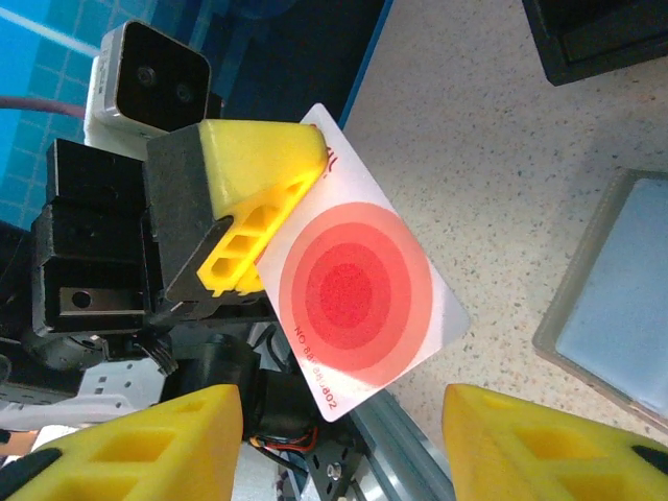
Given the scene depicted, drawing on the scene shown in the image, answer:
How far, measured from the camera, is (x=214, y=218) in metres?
0.119

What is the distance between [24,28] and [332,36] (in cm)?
41.2

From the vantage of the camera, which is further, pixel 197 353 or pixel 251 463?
pixel 251 463

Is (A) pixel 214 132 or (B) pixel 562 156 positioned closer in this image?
(A) pixel 214 132

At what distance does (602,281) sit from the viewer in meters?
0.200

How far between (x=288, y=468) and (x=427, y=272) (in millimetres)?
386

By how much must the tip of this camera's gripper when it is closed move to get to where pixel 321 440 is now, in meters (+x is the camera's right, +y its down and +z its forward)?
(-0.014, 0.141, 0.291)

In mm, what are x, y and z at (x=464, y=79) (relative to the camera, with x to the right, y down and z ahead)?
(118, -160, 372)

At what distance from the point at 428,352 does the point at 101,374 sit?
1.175 feet

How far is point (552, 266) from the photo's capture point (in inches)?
9.27

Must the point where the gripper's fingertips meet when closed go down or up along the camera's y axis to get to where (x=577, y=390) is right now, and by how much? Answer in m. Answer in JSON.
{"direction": "down", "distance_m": 0.033}

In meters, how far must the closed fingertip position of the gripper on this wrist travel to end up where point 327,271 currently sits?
0.041

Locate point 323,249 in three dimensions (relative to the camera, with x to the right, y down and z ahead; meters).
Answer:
(-0.004, -0.001, 0.124)

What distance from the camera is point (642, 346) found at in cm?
17.6

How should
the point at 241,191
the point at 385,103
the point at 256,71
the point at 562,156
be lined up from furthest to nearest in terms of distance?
the point at 256,71, the point at 385,103, the point at 562,156, the point at 241,191

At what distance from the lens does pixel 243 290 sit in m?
0.153

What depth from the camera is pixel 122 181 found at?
0.506ft

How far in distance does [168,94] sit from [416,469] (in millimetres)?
275

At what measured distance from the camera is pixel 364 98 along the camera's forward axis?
0.579 metres

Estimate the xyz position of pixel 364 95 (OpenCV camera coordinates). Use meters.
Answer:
(0.042, -0.227, 0.582)

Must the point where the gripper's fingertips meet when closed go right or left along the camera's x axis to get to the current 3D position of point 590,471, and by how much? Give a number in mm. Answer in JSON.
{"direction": "right", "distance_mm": 35}

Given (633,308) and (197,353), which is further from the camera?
(197,353)

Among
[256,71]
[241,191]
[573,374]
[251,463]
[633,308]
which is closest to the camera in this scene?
[241,191]

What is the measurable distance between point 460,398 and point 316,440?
347 millimetres

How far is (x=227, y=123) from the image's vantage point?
0.125m

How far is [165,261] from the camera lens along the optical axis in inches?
5.22

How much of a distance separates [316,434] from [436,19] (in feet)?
1.520
